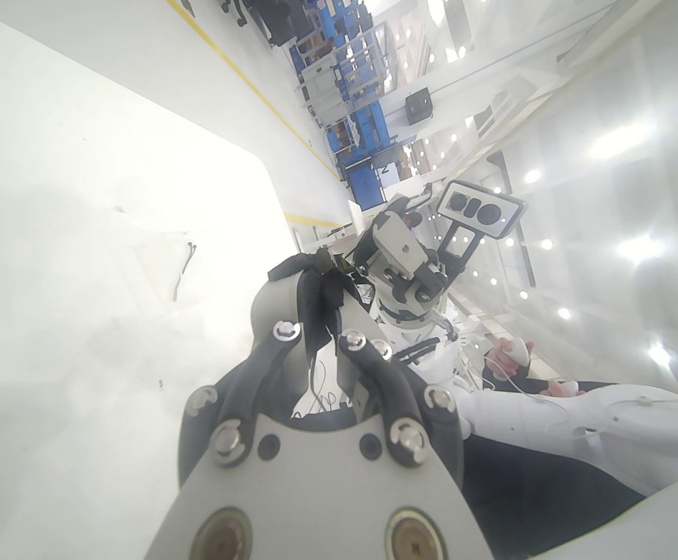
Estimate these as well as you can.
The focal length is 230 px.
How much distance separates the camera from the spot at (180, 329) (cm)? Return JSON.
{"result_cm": 30.9}
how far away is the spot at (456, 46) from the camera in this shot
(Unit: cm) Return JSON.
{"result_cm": 464.6}
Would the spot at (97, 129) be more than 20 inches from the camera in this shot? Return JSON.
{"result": false}
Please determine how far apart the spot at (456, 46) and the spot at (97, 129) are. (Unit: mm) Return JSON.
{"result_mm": 6800}
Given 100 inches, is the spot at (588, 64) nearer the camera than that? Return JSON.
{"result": false}
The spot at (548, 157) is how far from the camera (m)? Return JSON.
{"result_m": 4.129}
